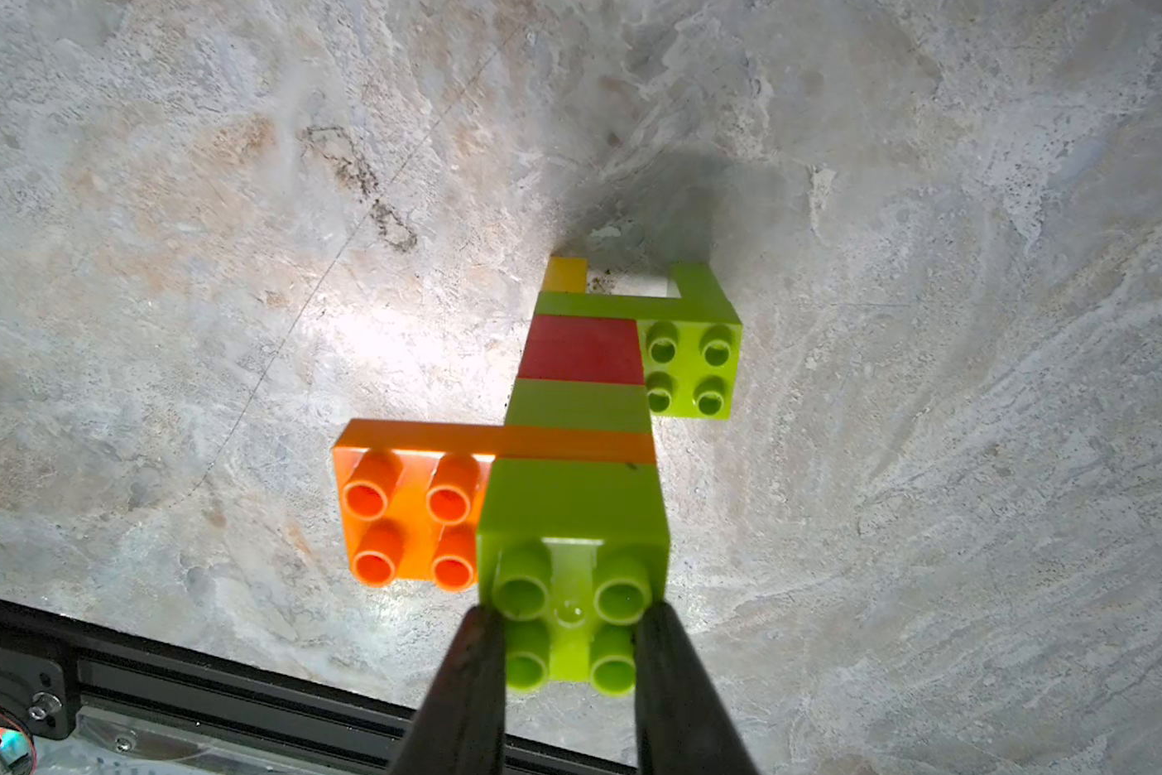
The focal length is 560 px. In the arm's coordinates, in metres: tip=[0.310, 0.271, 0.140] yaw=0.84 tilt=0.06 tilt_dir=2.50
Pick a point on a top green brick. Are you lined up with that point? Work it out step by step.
Top green brick: pixel (691, 331)
Going straight down, the gripper lands at: (563, 636)
Error right in the picture: about 0.039 m
Error up in the picture: about 0.013 m
Picture right, in the arm's axes = (cos(yaw), sin(yaw)) = (cos(0.84), sin(0.84)) = (0.667, 0.745)
Picture up, in the arm's axes = (-sin(yaw), cos(yaw)) = (-0.745, 0.667)
Move = error right * picture right + error up * picture up = 0.039 * (0.667, 0.745) + 0.013 * (-0.745, 0.667) = (0.016, 0.038) m
New position = tip + move = (0.310, 0.271) + (0.016, 0.038) = (0.326, 0.309) m
Distance to move = sqrt(0.016^2 + 0.038^2) = 0.041 m
Lined up (within 0.02 m)? 0.041 >= 0.02, so no
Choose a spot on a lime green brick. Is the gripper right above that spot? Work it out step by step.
Lime green brick: pixel (575, 541)
Going straight down, the gripper lands at: (563, 636)
Error right in the picture: about 0.002 m
Error up in the picture: about 0.022 m
Picture right, in the arm's axes = (cos(yaw), sin(yaw)) = (cos(0.84), sin(0.84)) = (0.667, 0.745)
Picture up, in the arm's axes = (-sin(yaw), cos(yaw)) = (-0.745, 0.667)
Move = error right * picture right + error up * picture up = 0.002 * (0.667, 0.745) + 0.022 * (-0.745, 0.667) = (-0.015, 0.016) m
New position = tip + move = (0.310, 0.271) + (-0.015, 0.016) = (0.295, 0.287) m
Distance to move = sqrt((-0.015)^2 + 0.016^2) = 0.022 m
Lined up (within 0.02 m)? 0.022 >= 0.02, so no
